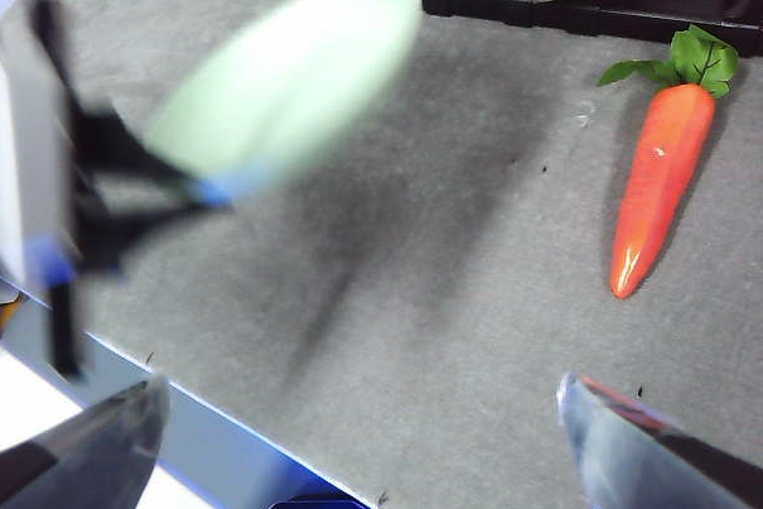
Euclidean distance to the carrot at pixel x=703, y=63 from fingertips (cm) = 35.9
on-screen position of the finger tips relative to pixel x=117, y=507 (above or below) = above
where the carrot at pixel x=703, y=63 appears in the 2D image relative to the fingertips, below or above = above
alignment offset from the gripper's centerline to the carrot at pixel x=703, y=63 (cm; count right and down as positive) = (21.6, -6.9)
